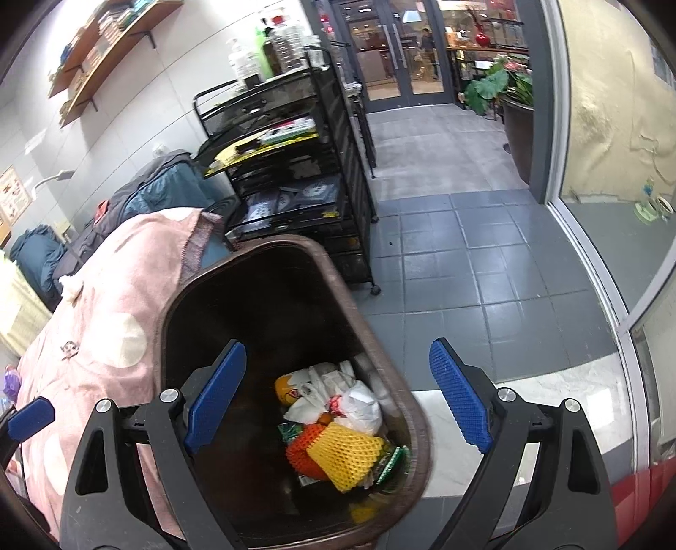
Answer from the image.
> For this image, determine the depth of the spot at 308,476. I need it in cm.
30 centimeters
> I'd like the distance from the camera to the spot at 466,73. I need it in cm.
253 centimeters
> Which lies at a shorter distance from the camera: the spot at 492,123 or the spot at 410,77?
the spot at 492,123
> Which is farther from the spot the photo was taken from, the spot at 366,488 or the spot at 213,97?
the spot at 213,97
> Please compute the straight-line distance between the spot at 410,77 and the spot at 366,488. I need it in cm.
447 centimeters
